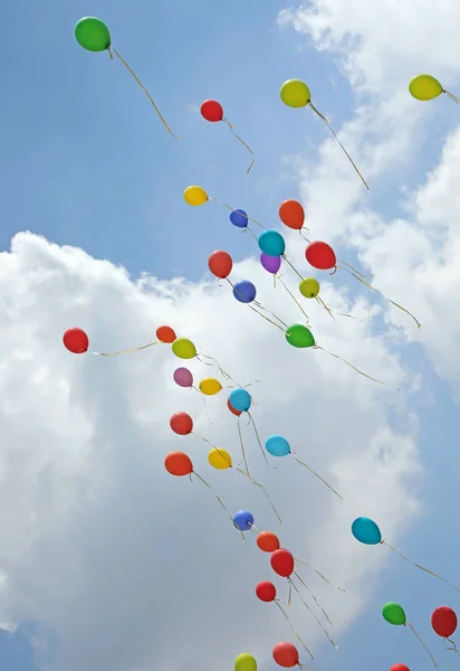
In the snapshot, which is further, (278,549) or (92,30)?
(278,549)

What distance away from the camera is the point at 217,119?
8805mm

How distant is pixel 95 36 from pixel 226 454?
5.56 meters

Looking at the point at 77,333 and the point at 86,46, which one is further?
the point at 77,333

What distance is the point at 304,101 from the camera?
321 inches

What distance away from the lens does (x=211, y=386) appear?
32.5 ft

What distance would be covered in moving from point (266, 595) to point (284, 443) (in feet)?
6.98

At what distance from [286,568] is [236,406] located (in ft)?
7.44

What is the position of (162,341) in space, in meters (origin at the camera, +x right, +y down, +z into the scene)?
(-0.98, 0.09, 9.88)

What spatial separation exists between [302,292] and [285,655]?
4.72 m

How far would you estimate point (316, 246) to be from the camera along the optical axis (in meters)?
8.37

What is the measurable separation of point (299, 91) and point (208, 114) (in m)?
1.31

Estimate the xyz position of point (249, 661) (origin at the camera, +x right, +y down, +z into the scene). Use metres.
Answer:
(0.25, 4.21, 8.77)

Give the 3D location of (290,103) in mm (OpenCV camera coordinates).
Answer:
(733, -2790, 8164)

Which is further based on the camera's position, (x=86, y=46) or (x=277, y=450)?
(x=277, y=450)

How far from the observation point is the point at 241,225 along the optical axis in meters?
9.27

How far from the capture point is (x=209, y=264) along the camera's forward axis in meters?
8.91

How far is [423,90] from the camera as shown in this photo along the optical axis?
7906 millimetres

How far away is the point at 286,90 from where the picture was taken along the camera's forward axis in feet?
26.6

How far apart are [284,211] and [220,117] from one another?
1.51 m

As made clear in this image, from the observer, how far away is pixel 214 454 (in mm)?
9539
